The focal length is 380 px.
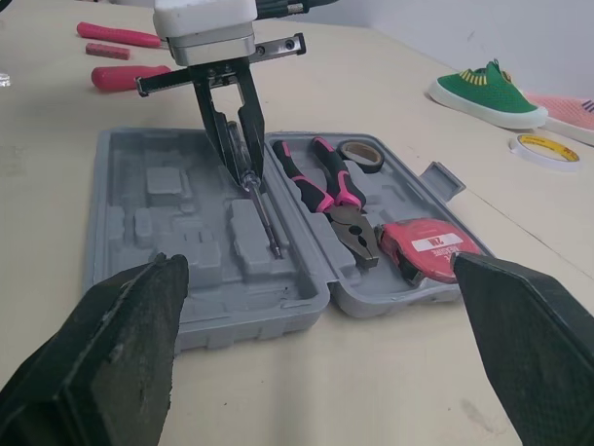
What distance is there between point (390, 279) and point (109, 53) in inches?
17.60

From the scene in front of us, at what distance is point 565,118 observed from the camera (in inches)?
23.81

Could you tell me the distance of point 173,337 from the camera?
8.7 centimetres

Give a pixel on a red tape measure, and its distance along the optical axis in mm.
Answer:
(423,246), 235 mm

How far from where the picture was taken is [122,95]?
0.388 m

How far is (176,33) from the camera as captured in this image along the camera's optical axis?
186mm

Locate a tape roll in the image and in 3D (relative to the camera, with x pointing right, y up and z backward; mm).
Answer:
(358, 154), at (56, 63, -349)

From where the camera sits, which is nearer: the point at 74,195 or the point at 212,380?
the point at 212,380

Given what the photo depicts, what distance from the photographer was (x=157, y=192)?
9.55 inches

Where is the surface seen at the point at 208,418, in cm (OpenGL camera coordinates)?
(-3.5, -7.7, -14.9)

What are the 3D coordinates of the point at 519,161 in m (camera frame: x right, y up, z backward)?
(0.263, 0.073, -0.447)

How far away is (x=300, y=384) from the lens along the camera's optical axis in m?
0.167

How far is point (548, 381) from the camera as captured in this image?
0.207 ft

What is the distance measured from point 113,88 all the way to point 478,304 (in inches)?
16.00

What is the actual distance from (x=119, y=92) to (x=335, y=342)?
13.73 inches

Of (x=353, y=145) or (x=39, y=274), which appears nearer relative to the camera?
(x=39, y=274)

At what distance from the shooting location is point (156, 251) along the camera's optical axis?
0.202 meters

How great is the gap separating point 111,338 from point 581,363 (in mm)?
71

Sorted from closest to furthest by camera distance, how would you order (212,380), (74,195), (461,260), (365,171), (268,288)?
(461,260)
(212,380)
(268,288)
(74,195)
(365,171)
